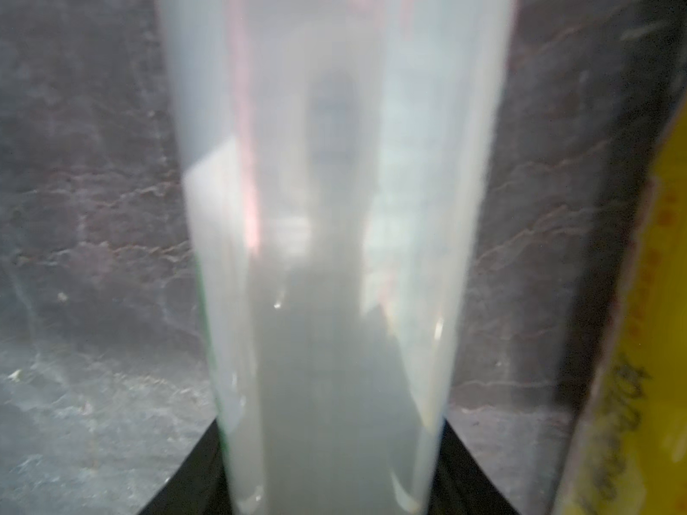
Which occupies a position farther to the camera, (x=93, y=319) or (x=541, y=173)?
(x=93, y=319)

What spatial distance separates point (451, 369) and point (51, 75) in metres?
0.14

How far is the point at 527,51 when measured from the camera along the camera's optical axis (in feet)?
0.22

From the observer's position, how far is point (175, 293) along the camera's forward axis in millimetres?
92

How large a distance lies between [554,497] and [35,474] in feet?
0.72

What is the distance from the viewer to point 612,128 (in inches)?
2.85

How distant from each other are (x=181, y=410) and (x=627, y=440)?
13.3 centimetres

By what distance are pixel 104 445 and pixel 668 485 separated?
0.586 feet

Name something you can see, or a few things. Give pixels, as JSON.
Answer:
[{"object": "white roll", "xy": [330, 224]}]

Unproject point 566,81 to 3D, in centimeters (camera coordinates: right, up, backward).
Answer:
(5.2, 3.8, -7.0)

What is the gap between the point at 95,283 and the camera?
0.09m

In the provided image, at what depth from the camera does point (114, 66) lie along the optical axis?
0.233 feet

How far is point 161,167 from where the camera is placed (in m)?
0.08

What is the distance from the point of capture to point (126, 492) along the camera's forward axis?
6.0 centimetres

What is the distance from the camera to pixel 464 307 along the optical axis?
89 mm

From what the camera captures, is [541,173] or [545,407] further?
[545,407]

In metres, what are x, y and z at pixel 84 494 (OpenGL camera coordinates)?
(-0.121, -0.103, -0.130)

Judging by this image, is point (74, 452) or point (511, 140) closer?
point (511, 140)
